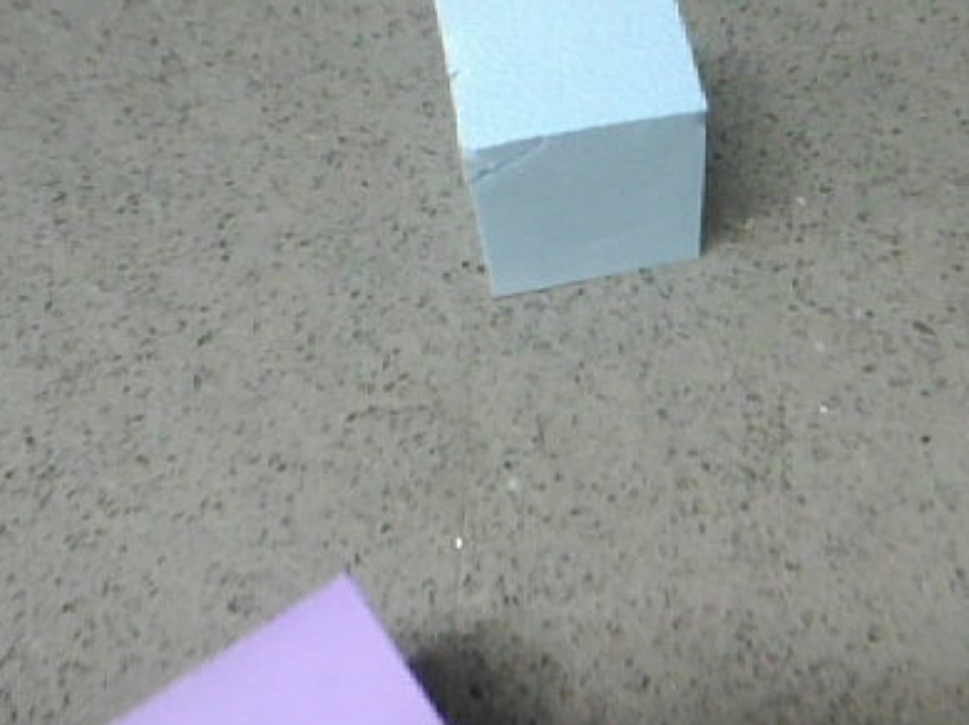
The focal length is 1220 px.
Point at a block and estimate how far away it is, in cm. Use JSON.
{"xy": [570, 60], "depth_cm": 30.0}
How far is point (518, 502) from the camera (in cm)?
31.5
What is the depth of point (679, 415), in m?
0.323
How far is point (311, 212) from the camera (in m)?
0.359
